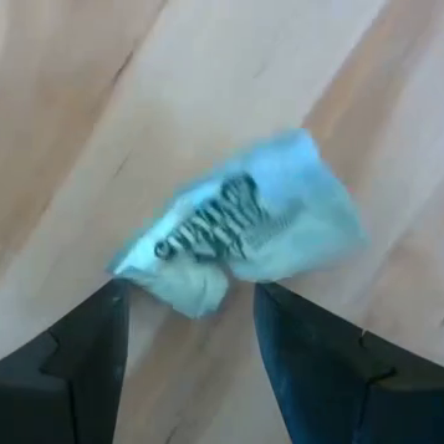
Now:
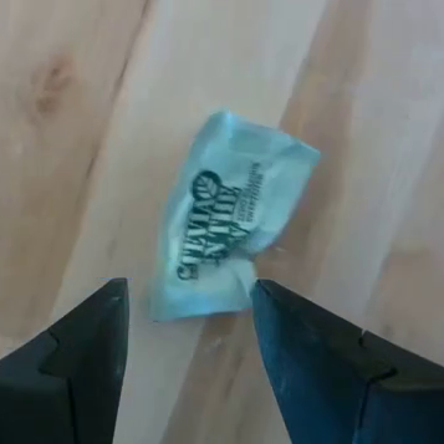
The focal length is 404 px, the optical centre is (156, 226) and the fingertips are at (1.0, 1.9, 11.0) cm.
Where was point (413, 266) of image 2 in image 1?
[415, 268]
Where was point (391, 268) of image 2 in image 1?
[392, 263]
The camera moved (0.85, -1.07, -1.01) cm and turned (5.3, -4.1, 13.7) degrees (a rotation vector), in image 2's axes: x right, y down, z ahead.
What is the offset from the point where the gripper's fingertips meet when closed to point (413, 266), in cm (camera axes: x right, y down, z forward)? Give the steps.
Match in image 1: (415, 268)
Lens distortion: small
With the camera's turn undone = (415, 268) rotated by (-5.3, 4.1, -13.7) degrees = (467, 239)
Shift in x = 467 − 413 = 54 px
Pixels from centre = 467 − 156 = 311 px
Depth = (focal length × move right − pixels from centre × move ahead) / shift = (404 × 0.85 − 311 × (-1.01)) / 54 = (343.4 − (-314.11)) / 54 = 657.51 / 54 = 12.2 cm
Right of the camera = (x − centre x) × depth / focal length = (413 − 156) × 12.2 / 404 = 7.8 cm
Down from the camera = (y − centre y) × depth / focal length = (266 − 226) × 12.2 / 404 = 1.2 cm
From the fingertips = (right, down, depth) − fingertips = (7.8, 1.2, 12.2) − (1.0, 1.9, 11.0) = (6.8, -0.7, 1.2) cm
Is that point where the fingertips would close? no
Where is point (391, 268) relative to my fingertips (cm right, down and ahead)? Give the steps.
Match in image 1: (392, 263)
Lens distortion: small
With the camera's turn undone = (392, 263) rotated by (-5.3, 4.1, -13.7) degrees = (441, 239)
Shift in x = 441 − 391 = 50 px
Pixels from centre = 441 − 156 = 285 px
Depth = (focal length × move right − pixels from centre × move ahead) / shift = (404 × 0.85 − 285 × (-1.01)) / 50 = (343.4 − (-287.85)) / 50 = 631.25 / 50 = 12.6 cm
Right of the camera = (x − centre x) × depth / focal length = (391 − 156) × 12.6 / 404 = 7.3 cm
Down from the camera = (y − centre y) × depth / focal length = (268 − 226) × 12.6 / 404 = 1.3 cm
From the fingertips = (right, down, depth) − fingertips = (7.3, 1.3, 12.6) − (1.0, 1.9, 11.0) = (6.3, -0.6, 1.6) cm
Is that point where the fingertips would close? no
